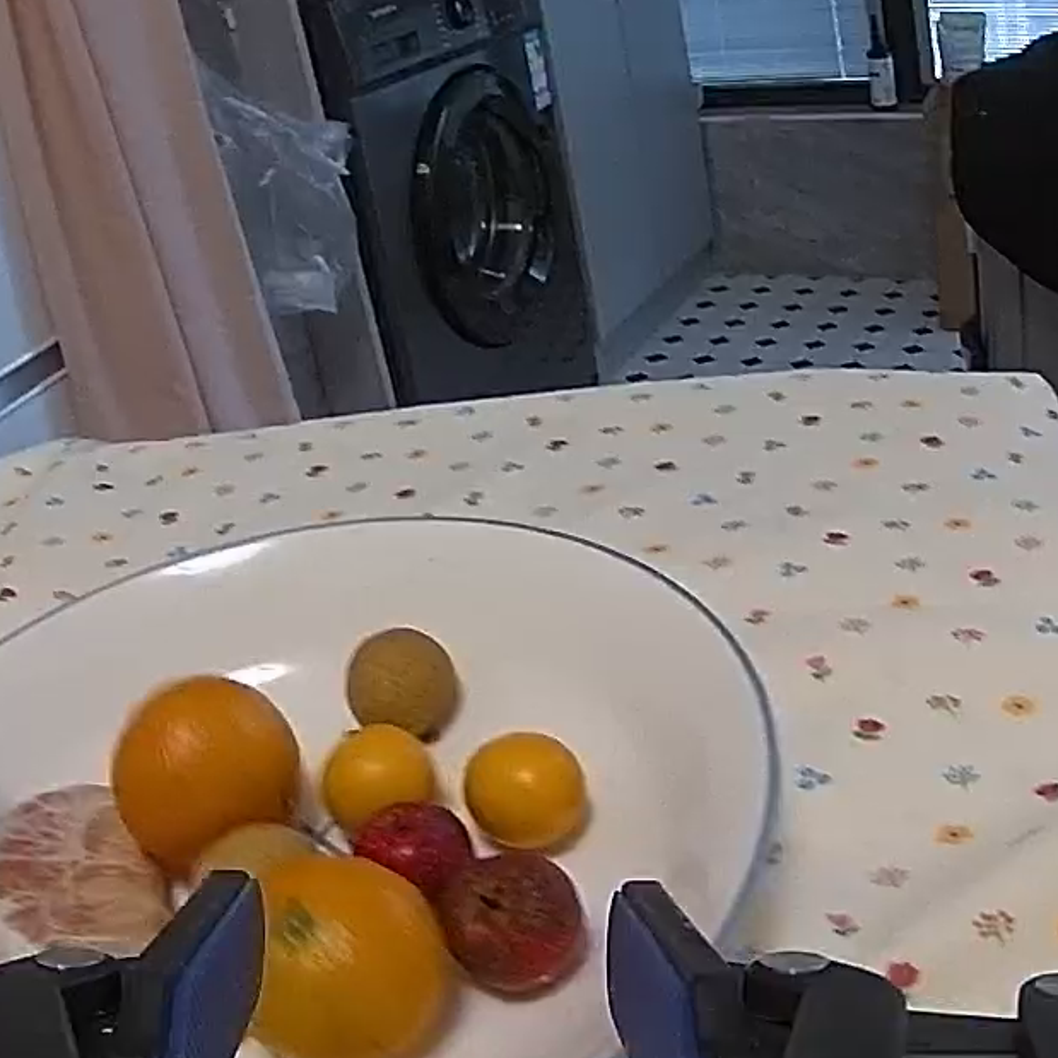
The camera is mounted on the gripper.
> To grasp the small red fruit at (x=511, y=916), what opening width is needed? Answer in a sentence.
The width of the small red fruit at (x=511, y=916) is 2.4cm.
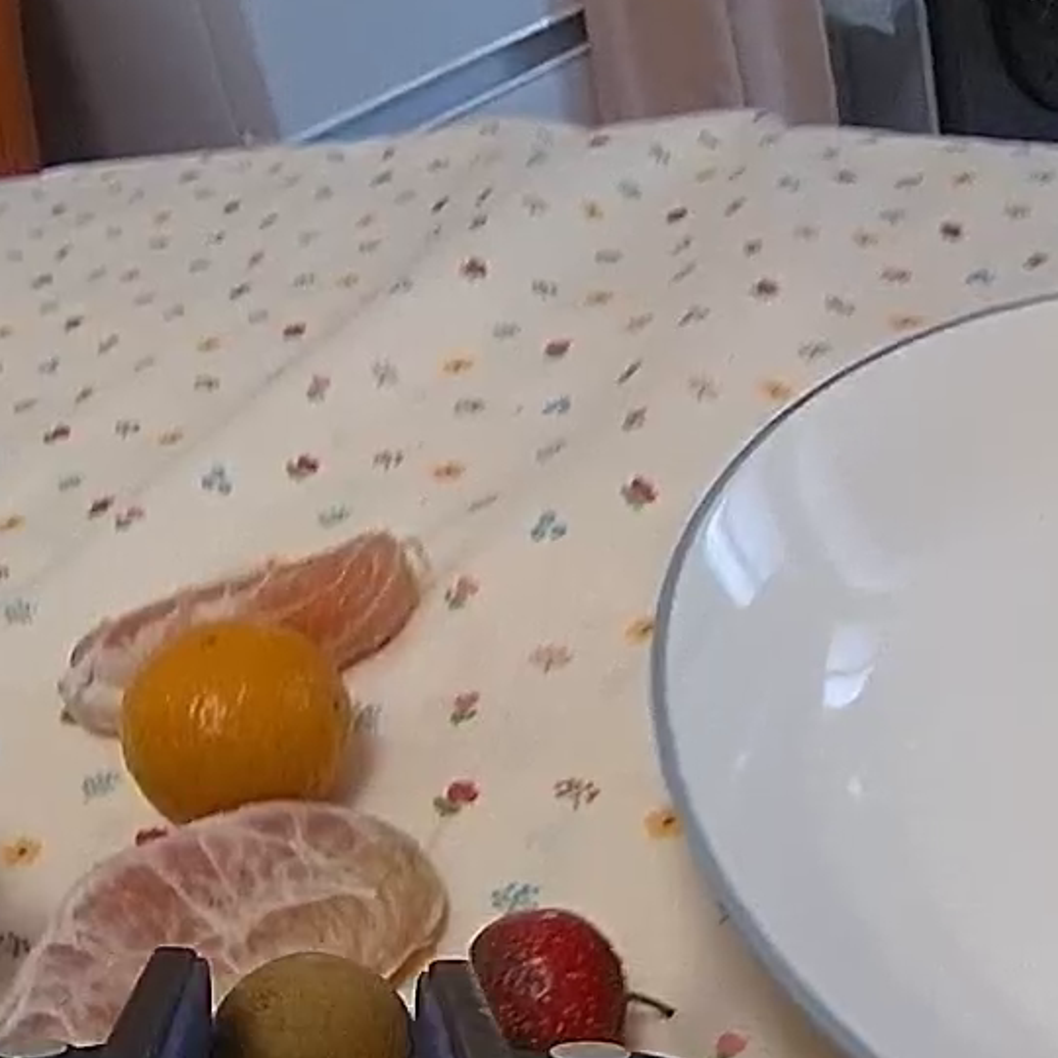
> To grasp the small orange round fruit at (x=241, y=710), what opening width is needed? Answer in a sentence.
The width of the small orange round fruit at (x=241, y=710) is 3.9cm.
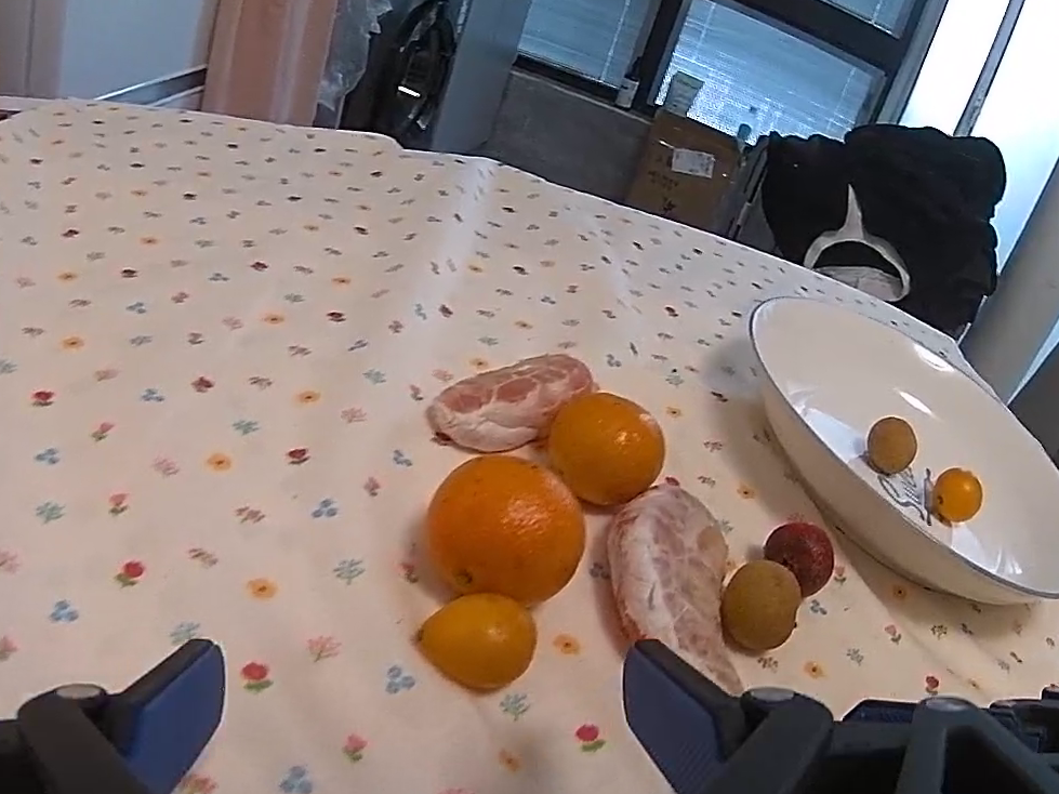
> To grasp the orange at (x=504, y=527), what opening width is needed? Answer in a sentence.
The width of the orange at (x=504, y=527) is 4.3cm.
